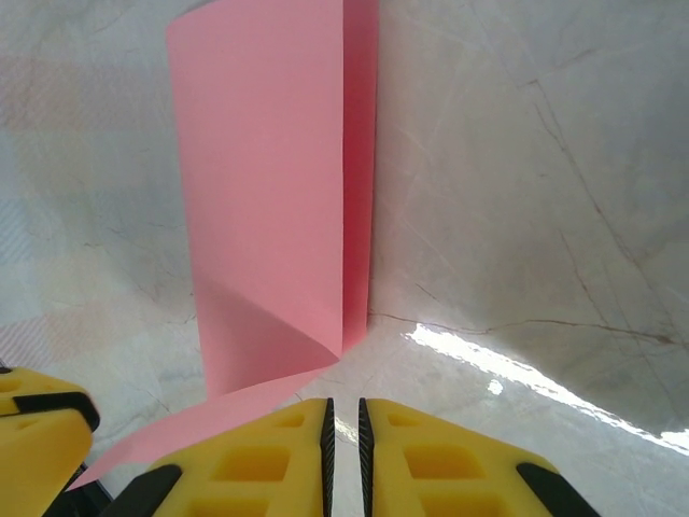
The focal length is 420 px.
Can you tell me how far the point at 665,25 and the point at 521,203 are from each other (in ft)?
0.127

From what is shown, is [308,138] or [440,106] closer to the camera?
[440,106]

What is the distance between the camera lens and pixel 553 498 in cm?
5.4

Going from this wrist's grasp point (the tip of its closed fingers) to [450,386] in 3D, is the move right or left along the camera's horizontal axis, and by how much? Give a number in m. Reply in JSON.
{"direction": "right", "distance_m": 0.029}

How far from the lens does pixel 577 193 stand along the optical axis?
8.7cm

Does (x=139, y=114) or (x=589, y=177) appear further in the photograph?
(x=139, y=114)

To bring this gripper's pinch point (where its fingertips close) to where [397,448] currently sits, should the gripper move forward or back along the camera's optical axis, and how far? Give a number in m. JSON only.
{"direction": "back", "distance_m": 0.026}

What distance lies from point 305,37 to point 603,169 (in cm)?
8.4

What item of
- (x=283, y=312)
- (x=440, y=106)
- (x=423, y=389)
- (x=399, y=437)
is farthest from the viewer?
(x=283, y=312)

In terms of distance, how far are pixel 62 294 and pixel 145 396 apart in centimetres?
12.0

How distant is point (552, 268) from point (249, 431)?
0.072 meters

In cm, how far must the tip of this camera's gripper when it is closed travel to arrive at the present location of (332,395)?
5.8

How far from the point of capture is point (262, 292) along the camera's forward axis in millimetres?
157

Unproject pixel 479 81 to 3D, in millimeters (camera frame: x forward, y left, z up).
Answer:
(94, -31, 40)

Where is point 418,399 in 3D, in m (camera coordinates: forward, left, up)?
(0.126, -0.023, -0.041)

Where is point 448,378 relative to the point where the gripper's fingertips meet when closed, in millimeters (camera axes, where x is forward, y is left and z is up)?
(25, -29, 2)

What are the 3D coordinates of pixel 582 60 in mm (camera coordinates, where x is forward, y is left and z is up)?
(81, -47, 39)

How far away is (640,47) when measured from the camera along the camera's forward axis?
0.248 feet

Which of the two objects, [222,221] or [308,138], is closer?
[308,138]

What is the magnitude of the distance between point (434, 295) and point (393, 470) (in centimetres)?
6.0

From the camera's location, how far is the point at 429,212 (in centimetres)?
10.9

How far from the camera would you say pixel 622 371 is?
3.51 inches

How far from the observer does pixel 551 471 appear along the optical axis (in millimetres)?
60

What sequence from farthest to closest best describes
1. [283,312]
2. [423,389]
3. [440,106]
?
[283,312] → [423,389] → [440,106]

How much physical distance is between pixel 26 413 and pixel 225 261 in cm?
8.3

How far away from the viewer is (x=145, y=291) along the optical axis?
0.224 metres

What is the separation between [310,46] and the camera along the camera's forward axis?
118 mm
